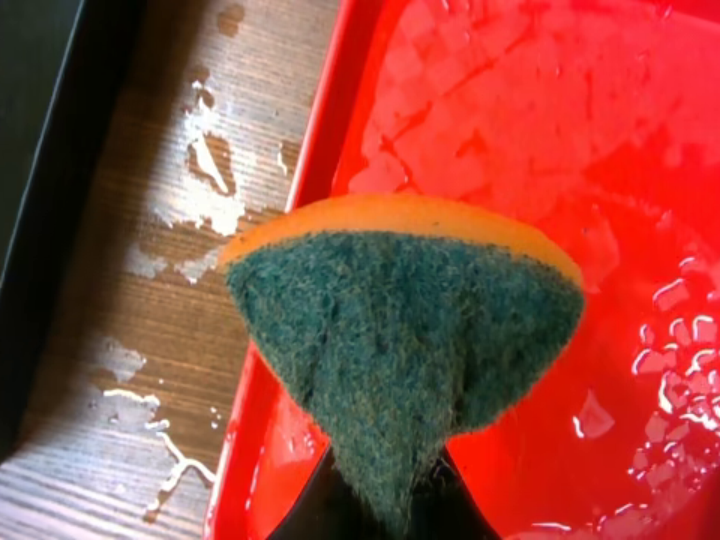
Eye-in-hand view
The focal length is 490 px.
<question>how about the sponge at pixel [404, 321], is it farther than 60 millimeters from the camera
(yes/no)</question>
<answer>Yes</answer>
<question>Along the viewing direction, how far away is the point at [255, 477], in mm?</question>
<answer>~205 millimeters</answer>
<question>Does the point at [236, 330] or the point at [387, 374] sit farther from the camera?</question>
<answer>The point at [236, 330]</answer>
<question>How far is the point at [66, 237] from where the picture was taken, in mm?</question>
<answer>~197 millimeters</answer>
